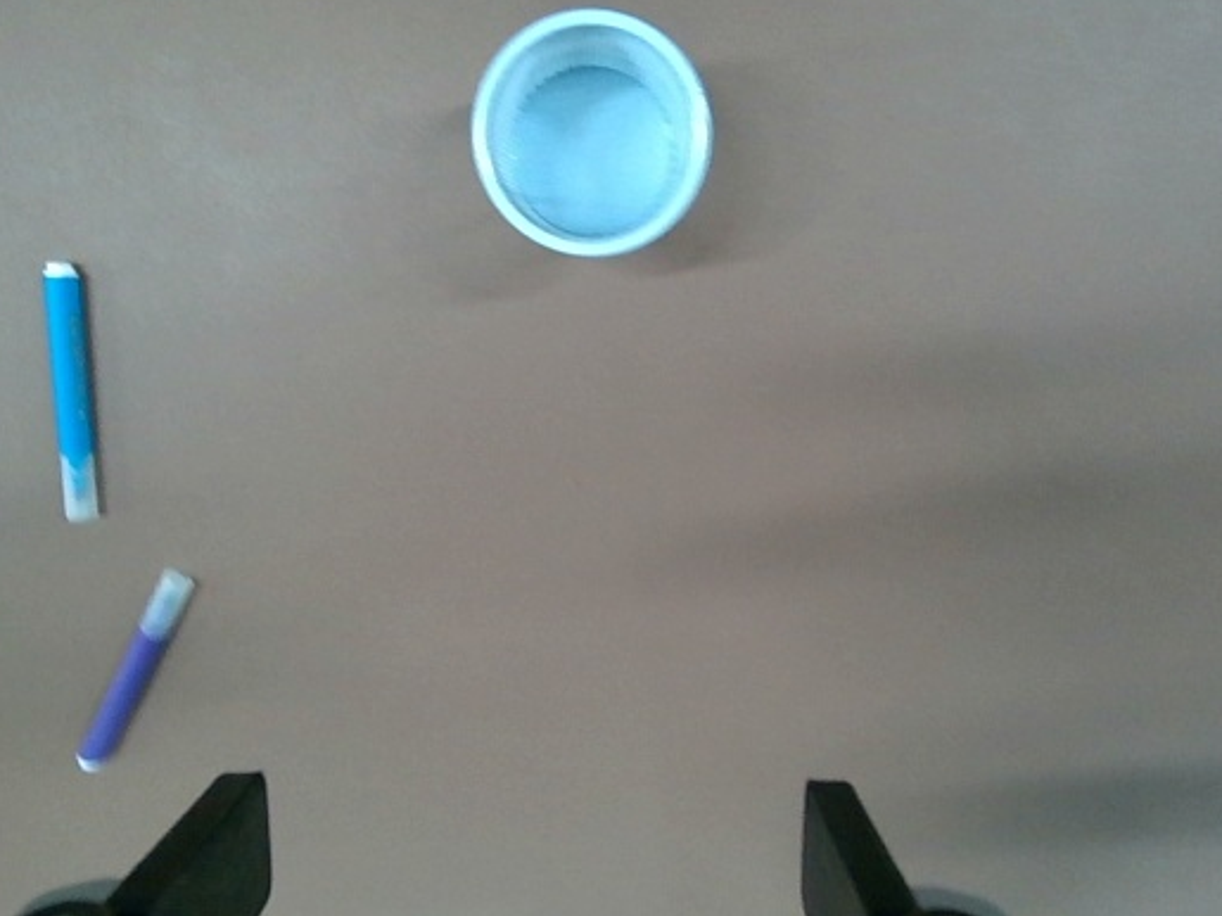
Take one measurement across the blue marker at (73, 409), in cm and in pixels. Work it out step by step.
Physical span ≈ 13.7 cm
Edges: (61, 261), (83, 521)
Span in pixels = √((83 − 61)² + (521 − 261)²) = 261 px
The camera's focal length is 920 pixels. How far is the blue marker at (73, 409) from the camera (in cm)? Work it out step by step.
Distance from the camera = focal length × physical span / span in pixels = 920 × 13.7 / 261 = 48.3 cm
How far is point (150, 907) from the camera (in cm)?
11.3
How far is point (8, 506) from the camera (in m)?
0.494
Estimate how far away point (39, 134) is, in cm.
44.7
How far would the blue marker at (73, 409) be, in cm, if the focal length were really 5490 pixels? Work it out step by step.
Distance from the camera = focal length × physical span / span in pixels = 5490 × 13.7 / 261 = 288.2 cm
